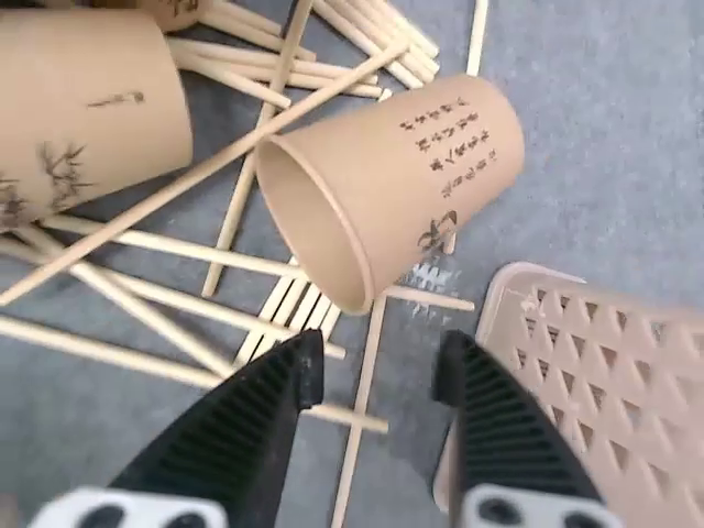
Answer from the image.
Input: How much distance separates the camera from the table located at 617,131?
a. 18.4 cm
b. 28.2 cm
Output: b. 28.2 cm
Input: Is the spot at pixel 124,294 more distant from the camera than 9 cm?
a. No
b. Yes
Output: b. Yes
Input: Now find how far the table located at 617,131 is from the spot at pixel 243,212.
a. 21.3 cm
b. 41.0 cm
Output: a. 21.3 cm
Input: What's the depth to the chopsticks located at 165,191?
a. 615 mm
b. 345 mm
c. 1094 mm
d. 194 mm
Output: d. 194 mm
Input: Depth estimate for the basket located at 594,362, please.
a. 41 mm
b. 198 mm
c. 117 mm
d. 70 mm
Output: b. 198 mm
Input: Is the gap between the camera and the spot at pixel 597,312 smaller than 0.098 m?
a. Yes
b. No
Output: b. No
